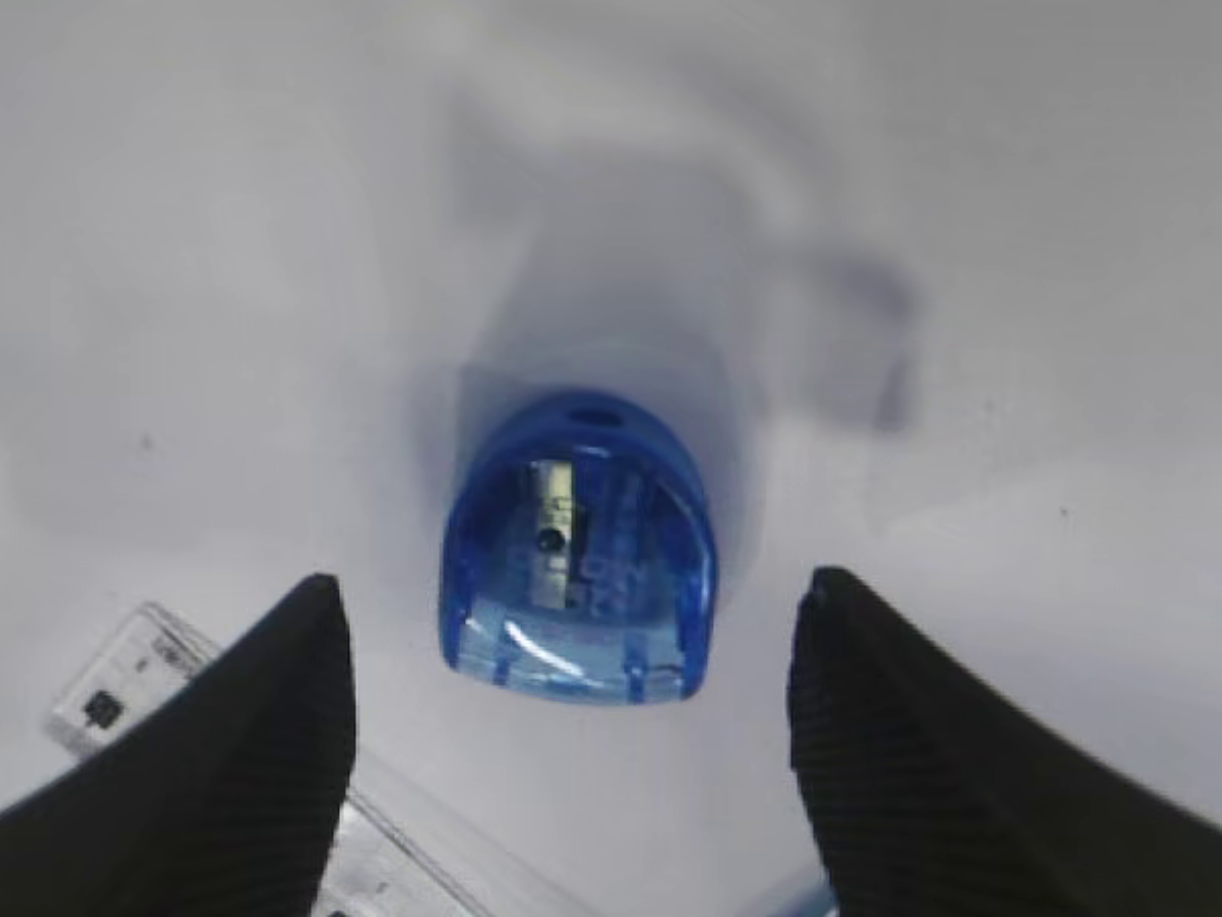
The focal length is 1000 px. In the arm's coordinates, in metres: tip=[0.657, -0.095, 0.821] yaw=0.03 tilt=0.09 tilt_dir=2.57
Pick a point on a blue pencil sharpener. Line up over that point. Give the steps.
Blue pencil sharpener: at (578, 552)
Where the gripper would land: (569, 558)
Offset right in the picture ≈ 0.001 m
Offset up in the picture ≈ 0.000 m
Picture right, in the arm's axes = (cos(yaw), sin(yaw)) = (cos(0.03), sin(0.03)) = (1.000, 0.030)
Picture up, in the arm's axes = (-sin(yaw), cos(yaw)) = (-0.030, 1.000)
Move = offset right * picture right + offset up * picture up = 0.001 * (1.000, 0.030) + 0.000 * (-0.030, 1.000) = (0.001, 0.000) m
New position = tip + move = (0.657, -0.095) + (0.001, 0.000) = (0.658, -0.095) m
Distance to move = sqrt(0.001^2 + 0.000^2) = 0.001 m
Lined up already (within 0.02 m)? 0.001 < 0.02, so yes
